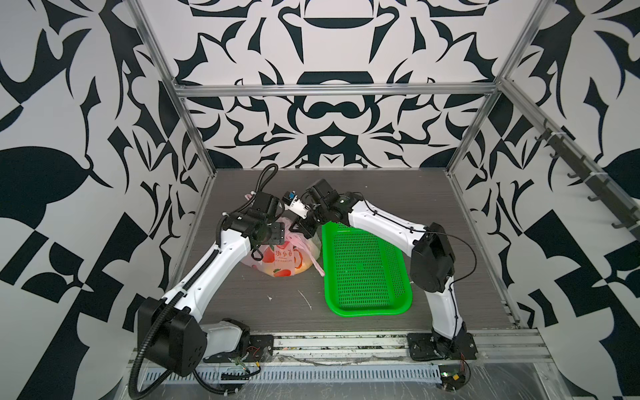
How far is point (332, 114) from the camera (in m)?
1.06
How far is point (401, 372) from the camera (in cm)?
71.9
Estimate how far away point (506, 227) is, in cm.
91.7
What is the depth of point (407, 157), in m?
1.24
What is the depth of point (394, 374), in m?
0.72
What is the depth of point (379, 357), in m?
0.74
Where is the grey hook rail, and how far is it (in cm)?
(604, 189), 56.0 cm
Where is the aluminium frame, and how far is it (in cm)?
(515, 345), 77.8 cm
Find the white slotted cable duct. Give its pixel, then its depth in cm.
(399, 373), 71.8 cm
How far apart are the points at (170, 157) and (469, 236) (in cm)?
121.3
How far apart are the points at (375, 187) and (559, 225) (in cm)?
65.1
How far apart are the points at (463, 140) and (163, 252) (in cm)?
132.2
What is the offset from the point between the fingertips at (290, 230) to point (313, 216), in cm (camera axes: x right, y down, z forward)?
7.8, -5.4, -9.2
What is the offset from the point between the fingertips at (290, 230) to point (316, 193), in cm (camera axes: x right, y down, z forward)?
8.8, -12.2, -13.6
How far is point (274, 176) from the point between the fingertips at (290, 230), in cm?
21.1
